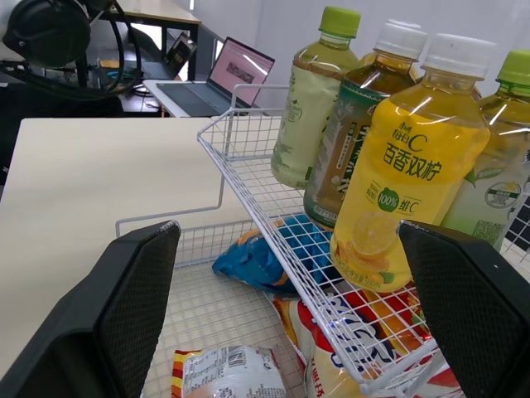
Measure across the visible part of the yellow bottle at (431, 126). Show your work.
Real size ~ 15.2 cm
Edge pixels: (345, 278), (480, 40)
Apparent size = sqrt((480 - 345)**2 + (278 - 40)**2) = 274 px
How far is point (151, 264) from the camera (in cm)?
7.8
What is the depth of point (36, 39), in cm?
26.7
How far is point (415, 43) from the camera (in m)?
0.202
